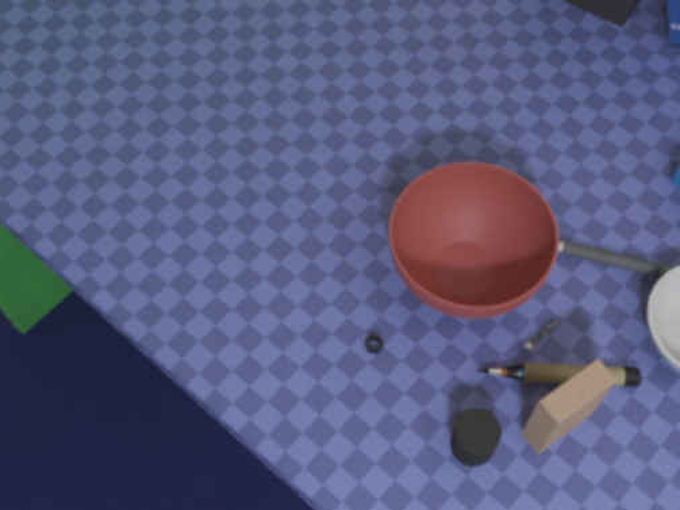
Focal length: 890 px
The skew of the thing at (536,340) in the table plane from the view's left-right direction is 44 degrees.
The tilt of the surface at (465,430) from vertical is 90 degrees.
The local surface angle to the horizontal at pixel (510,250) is 40 degrees.
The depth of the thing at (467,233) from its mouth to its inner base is 5.8 cm.
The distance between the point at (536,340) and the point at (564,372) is 3.4 cm.
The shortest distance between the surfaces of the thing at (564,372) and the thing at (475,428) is 3.7 cm.
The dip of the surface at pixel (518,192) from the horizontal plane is 80 degrees.
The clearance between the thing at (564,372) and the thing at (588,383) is 0.6 cm.
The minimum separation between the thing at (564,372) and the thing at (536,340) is 1.0 cm.
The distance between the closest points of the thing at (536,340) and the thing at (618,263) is 5.8 cm.
